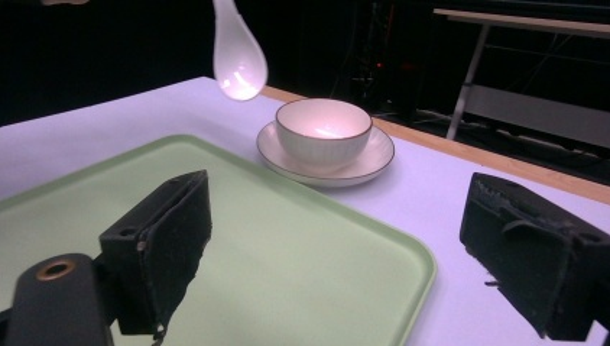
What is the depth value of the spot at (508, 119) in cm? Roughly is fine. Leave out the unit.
170
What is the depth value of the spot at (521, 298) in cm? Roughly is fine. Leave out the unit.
7
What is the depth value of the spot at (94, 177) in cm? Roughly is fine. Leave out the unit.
36
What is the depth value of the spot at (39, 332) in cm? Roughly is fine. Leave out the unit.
5
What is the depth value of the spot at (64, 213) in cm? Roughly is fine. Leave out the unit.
31
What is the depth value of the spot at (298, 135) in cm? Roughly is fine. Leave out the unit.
33
